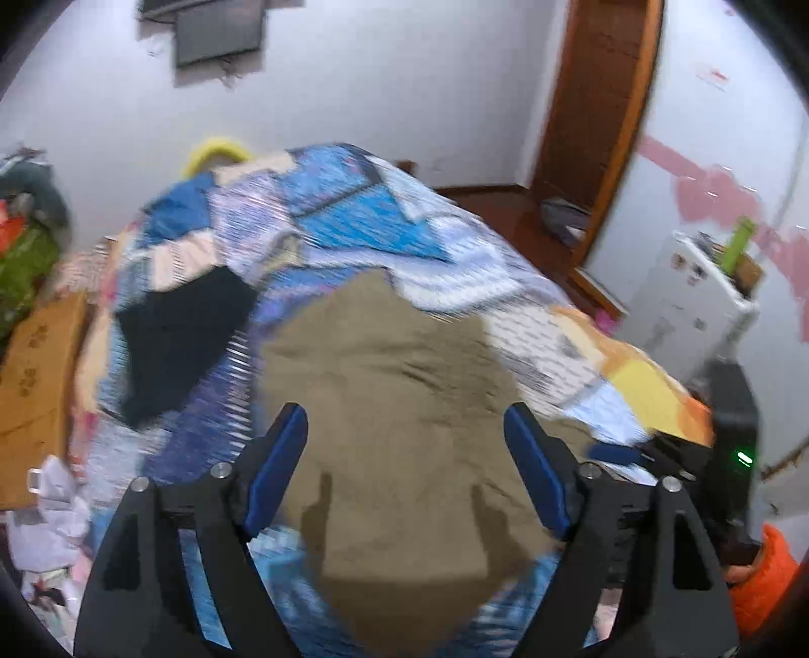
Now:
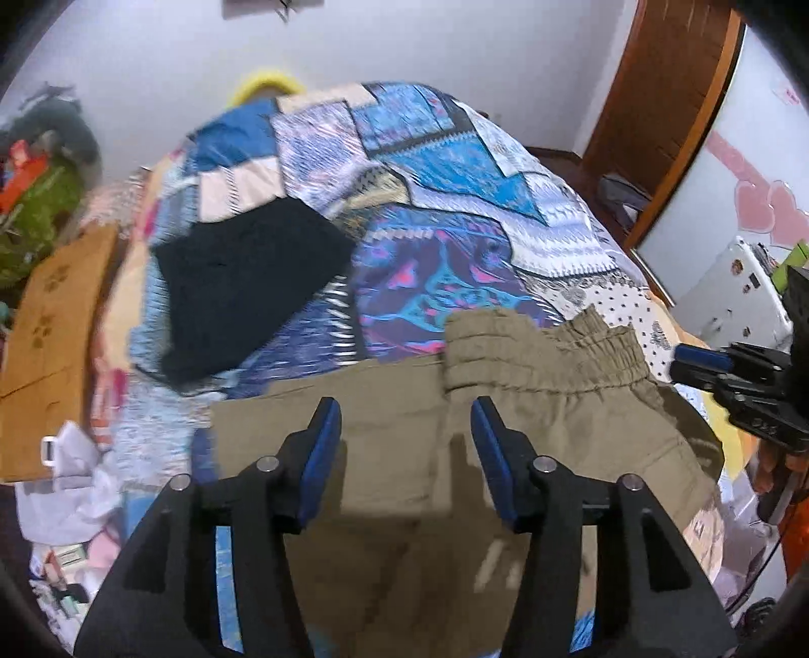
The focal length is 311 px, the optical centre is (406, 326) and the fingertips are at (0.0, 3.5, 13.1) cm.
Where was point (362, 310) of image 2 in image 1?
[256, 356]
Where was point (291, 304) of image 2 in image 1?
[213, 355]
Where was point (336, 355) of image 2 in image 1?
[238, 393]
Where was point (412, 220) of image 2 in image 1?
[301, 279]
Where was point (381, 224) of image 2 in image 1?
[272, 285]
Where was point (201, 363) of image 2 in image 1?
[151, 405]
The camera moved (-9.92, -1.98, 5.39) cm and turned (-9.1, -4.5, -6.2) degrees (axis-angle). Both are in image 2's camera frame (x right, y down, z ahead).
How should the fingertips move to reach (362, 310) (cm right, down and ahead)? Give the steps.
In image 1: (256, 356)
Lens distortion: too large to triangulate
Estimated depth ≈ 26.1 cm
Right of the camera = (x - centre x) * depth / focal length = (362 - 406) * 26.1 / 311 = -3.7 cm
Down from the camera = (y - centre y) * depth / focal length = (310 - 326) * 26.1 / 311 = -1.3 cm
Offset = (right, down, depth) - fingertips = (-3.7, -1.3, 26.1) - (0.0, 3.5, 13.1) = (-3.7, -4.8, 13.0) cm
Between the fingers? no
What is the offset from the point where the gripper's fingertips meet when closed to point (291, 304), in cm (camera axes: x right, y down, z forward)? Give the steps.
In image 1: (213, 355)
Lens distortion: too large to triangulate
Estimated depth ≈ 31.7 cm
Right of the camera ≈ -12.4 cm
Down from the camera ≈ -2.3 cm
Offset = (right, down, depth) - fingertips = (-12.4, -2.3, 31.7) - (0.0, 3.5, 13.1) = (-12.4, -5.8, 18.6) cm
Between the fingers? no
